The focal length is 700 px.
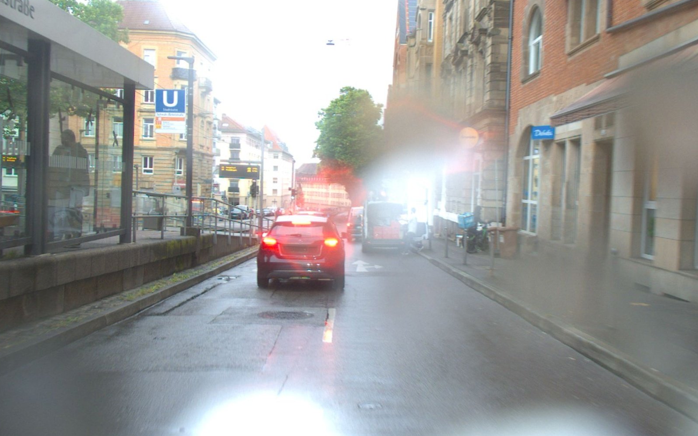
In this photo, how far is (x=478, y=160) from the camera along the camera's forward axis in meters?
30.5

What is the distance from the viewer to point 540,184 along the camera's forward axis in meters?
19.9

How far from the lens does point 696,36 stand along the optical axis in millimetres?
10743

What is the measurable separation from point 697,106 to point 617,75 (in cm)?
310

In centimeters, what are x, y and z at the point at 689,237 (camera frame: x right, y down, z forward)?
(532, 28, 1097)

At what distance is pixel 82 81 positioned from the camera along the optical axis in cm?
1167

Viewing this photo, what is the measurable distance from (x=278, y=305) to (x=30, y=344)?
6.25m

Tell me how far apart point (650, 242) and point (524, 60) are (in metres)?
10.3

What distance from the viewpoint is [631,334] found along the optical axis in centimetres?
808

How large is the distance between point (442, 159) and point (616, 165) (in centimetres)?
2624

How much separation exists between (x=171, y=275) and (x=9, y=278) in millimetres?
7361

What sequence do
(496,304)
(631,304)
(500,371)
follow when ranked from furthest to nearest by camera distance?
(496,304)
(631,304)
(500,371)

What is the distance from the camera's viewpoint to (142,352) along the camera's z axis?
806 centimetres

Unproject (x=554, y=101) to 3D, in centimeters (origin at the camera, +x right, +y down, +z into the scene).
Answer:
(533, -287, 1816)

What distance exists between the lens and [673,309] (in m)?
10.00

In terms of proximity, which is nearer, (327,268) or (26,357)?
(26,357)

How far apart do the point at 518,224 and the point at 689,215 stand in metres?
11.2

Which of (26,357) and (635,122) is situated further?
(635,122)

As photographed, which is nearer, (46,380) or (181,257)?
(46,380)

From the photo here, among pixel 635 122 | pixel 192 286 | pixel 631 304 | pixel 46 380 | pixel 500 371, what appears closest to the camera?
pixel 46 380

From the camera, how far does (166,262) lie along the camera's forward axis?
14324 mm

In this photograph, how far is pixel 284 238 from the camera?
44.1 ft

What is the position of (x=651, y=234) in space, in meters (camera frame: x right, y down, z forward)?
(5.53, 0.29, 12.79)
